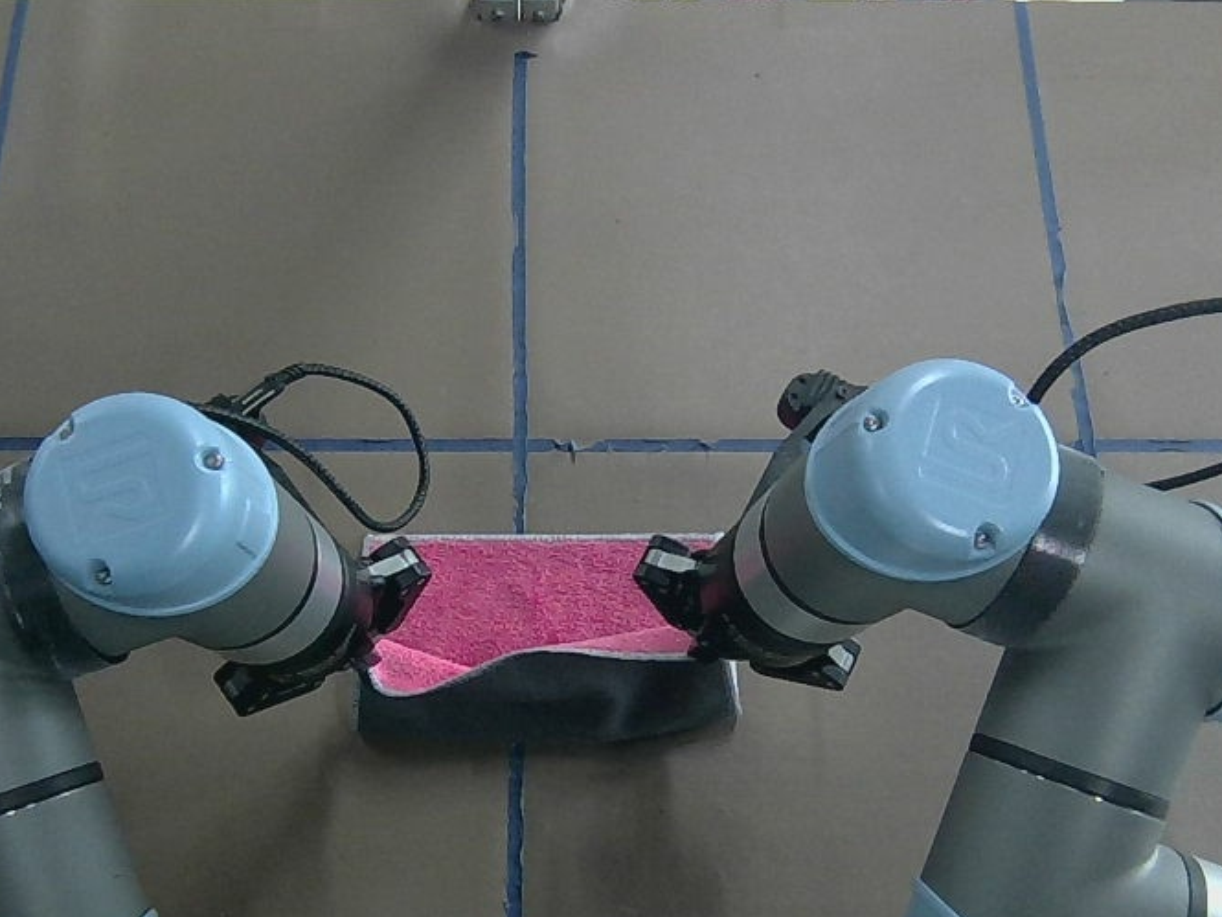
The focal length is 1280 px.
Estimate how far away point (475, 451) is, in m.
0.893
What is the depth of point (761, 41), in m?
1.025
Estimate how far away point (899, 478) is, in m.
0.431
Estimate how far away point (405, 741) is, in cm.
82.1
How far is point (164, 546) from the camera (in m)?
0.430
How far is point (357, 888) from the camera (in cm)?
79.0
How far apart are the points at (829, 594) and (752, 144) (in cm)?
59.4
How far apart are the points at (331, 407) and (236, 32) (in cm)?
35.1
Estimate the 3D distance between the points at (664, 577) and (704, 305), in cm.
33.7
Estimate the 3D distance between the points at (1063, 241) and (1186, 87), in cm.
19.1
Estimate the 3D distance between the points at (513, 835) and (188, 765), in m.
0.212
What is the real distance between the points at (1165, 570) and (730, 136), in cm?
63.9
